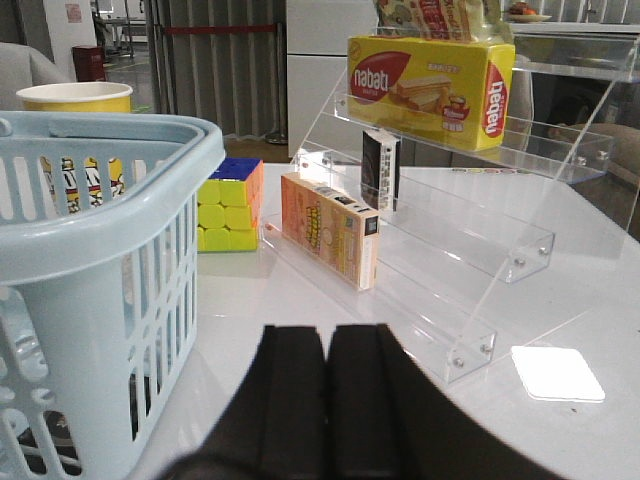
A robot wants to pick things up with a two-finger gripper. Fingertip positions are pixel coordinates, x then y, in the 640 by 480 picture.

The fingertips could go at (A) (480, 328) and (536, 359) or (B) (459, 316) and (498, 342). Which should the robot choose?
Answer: B

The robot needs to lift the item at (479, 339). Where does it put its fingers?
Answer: [[446, 313], [507, 345]]

